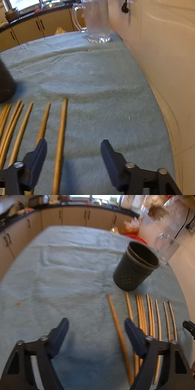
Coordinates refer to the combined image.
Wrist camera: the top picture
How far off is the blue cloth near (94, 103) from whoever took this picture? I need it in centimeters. 20.1 cm
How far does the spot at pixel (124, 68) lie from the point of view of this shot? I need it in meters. 0.264 m
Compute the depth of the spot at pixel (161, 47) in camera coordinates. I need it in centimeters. 31.9 cm
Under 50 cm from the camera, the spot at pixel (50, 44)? Yes
